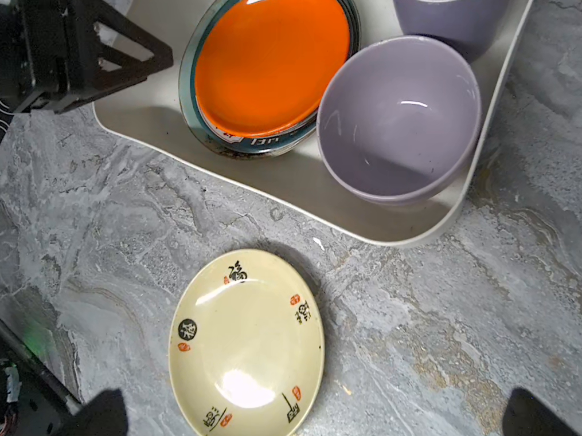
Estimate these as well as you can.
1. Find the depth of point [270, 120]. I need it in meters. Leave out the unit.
0.355
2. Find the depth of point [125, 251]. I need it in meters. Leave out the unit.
0.437
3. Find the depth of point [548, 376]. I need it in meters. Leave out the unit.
0.252
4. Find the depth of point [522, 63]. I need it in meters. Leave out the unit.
0.291
